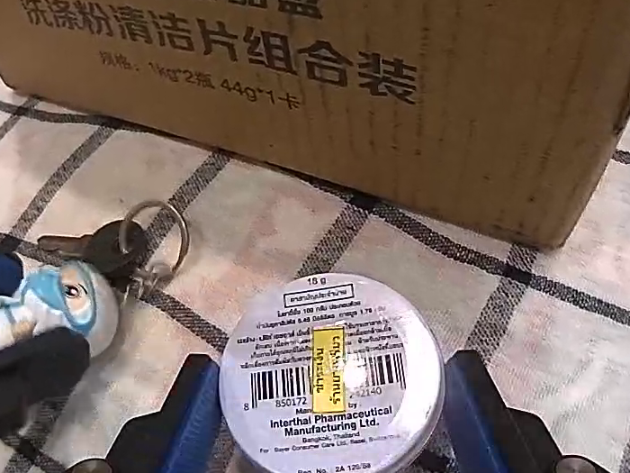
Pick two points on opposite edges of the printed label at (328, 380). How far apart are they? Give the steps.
Real size ≈ 1.9 cm
Opposite edges: (326, 327), (330, 414)
Size in pixels = √((330 − 326)² + (414 − 327)²) = 87 px
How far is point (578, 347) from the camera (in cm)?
13.9
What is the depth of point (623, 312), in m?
0.143
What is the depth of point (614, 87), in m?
0.095
